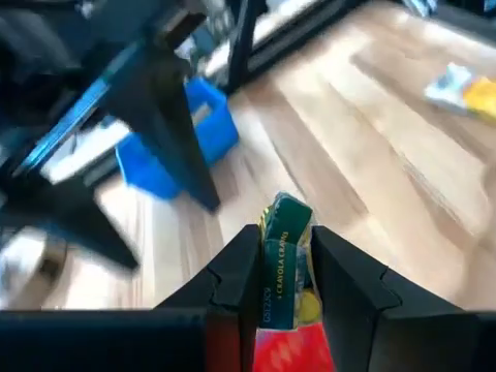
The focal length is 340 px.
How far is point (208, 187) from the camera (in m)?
0.172
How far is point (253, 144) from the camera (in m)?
0.410
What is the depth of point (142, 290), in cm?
35.4
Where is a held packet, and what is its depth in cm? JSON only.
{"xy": [282, 264], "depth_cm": 9.1}
